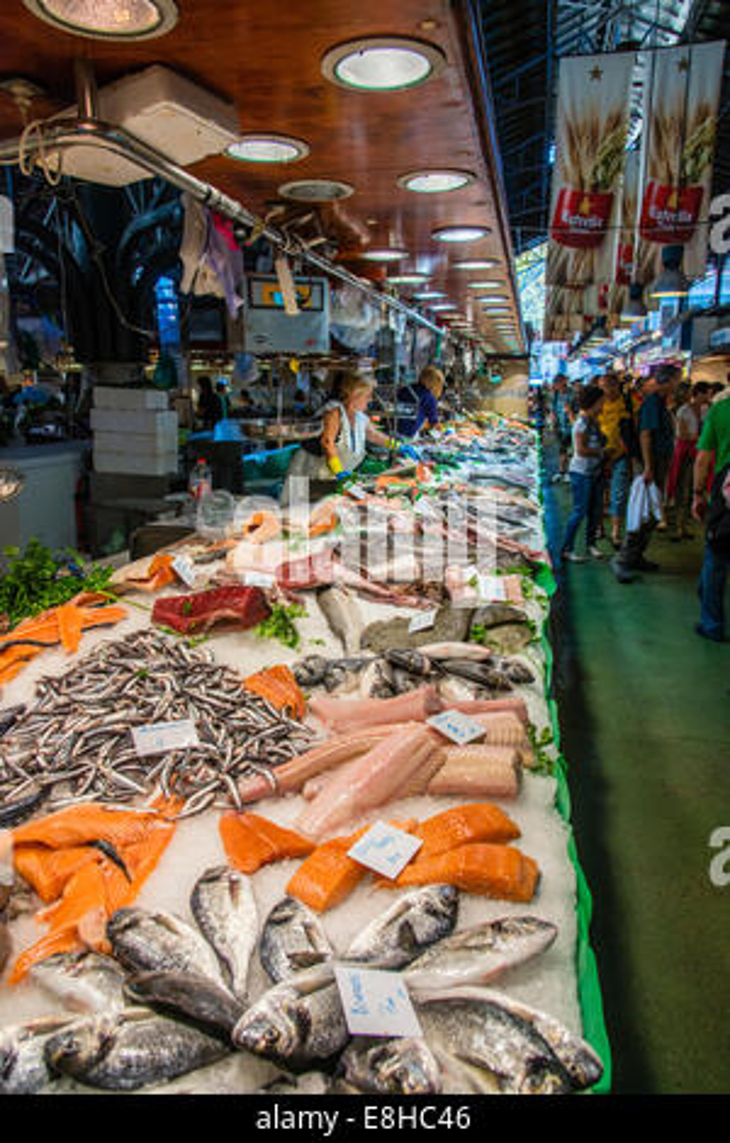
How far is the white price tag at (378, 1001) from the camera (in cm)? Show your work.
Opposite edges: (334, 966), (420, 1036)
Real span ≈ 20.7 cm
Span in the image = √((420 - 334)² + (1036 - 966)²) = 111 px
Focal length ≈ 720 px
Distance = focal length · real span / span in the image = 720 · 20.7 / 111 = 134.3 cm
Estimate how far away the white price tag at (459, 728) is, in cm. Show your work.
Opposite edges: (439, 713), (478, 742)
Real span ≈ 16.3 cm
Span in the image = √((478 - 439)² + (742 - 713)²) = 49 px
Distance = focal length · real span / span in the image = 720 · 16.3 / 49 = 239.5 cm
